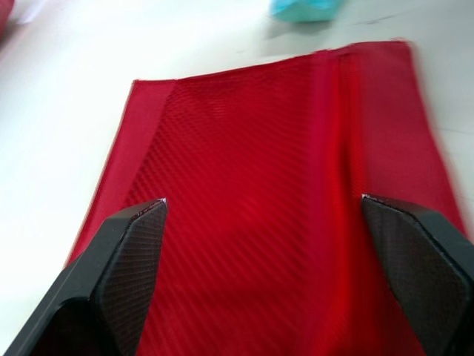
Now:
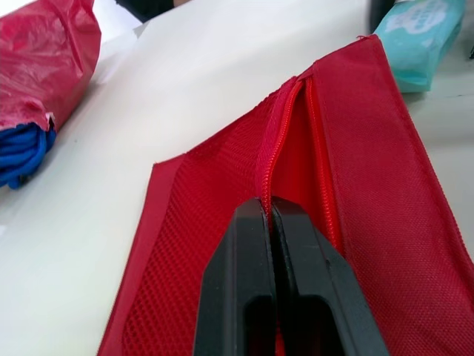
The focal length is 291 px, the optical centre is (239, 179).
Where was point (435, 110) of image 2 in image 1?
[340, 35]
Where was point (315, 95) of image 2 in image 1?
moved
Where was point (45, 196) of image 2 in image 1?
out of view
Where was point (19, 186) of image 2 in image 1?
out of view
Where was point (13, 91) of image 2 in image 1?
out of view
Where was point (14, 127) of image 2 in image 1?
out of view
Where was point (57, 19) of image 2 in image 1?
out of view
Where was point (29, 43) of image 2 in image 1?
out of view
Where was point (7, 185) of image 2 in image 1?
out of view
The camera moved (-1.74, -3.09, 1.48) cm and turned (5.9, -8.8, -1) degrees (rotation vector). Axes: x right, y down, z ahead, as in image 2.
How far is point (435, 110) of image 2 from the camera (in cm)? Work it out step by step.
Match in image 1: (340, 35)
Lens distortion: small
Corrected for the turn = (340, 35) rotated by (-5.9, 8.8, 1) degrees = (390, 65)
Parallax in x = 390 - 435 = -45 px
Pixels from centre = 390 - 239 = 151 px
Depth = (focal length · move right - pixels from centre · move ahead) / parallax = (291 · (-1.74) - 151 · 1.48) / (-45) = (-506.34 - 223.48) / (-45) = -729.82 / (-45) = 16.2 cm
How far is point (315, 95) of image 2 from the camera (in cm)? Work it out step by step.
Match in image 1: it moved, so can't triangulate
Estimated depth ≈ 12.5 cm
